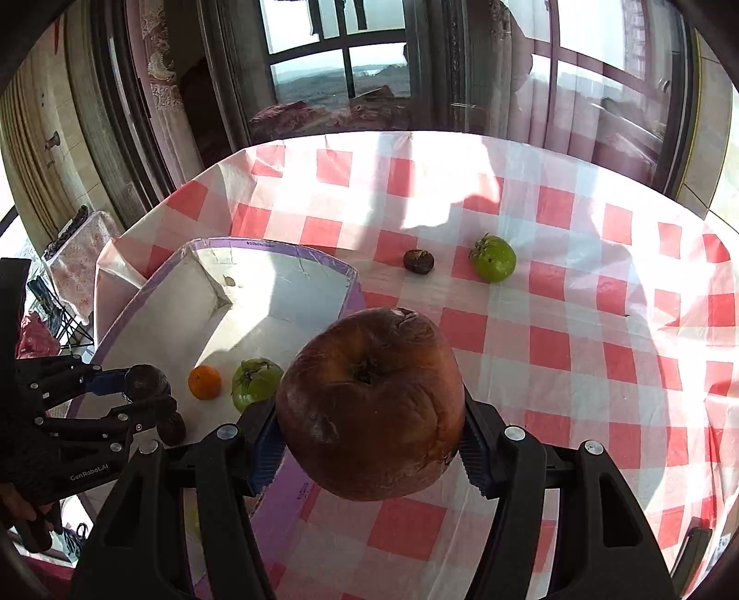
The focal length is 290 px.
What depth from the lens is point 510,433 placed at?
71mm

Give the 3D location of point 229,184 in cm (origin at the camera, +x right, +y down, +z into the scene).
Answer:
(-21.0, -17.9, 35.8)

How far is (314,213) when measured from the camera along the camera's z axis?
39.0cm

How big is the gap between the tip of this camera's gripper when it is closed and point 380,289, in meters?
0.24

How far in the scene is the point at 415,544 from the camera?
169 millimetres

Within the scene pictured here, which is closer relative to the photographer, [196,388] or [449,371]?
[449,371]

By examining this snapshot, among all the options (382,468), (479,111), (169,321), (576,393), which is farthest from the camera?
(479,111)

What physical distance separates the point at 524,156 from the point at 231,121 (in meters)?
0.66

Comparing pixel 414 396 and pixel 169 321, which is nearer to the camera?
pixel 414 396

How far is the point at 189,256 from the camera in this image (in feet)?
0.95

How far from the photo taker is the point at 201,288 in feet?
1.06

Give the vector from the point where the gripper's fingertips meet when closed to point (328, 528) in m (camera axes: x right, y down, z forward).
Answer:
(-0.037, 0.152, 0.056)

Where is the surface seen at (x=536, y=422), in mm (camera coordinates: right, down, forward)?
(159, 112, 225)

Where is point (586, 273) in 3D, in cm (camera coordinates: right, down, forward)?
(29.9, -4.5, 31.1)

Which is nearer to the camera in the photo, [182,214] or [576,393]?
[576,393]

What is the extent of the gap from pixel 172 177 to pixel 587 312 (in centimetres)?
134.6

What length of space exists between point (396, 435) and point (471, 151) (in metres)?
0.36

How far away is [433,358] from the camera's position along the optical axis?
0.251 feet

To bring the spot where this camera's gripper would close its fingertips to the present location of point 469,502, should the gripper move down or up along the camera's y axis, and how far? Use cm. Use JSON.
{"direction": "down", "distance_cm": 13.0}

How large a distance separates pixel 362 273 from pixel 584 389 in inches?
12.25

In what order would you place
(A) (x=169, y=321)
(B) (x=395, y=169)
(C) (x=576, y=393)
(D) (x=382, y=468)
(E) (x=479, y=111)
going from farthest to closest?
(E) (x=479, y=111) > (B) (x=395, y=169) > (A) (x=169, y=321) > (C) (x=576, y=393) > (D) (x=382, y=468)

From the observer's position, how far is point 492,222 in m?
0.35

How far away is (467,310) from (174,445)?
0.37m

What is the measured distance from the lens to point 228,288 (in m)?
0.34

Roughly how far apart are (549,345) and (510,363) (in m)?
0.06

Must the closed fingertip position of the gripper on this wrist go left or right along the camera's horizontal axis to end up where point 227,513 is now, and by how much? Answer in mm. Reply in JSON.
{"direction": "left", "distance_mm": 33}

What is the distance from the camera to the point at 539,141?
474mm
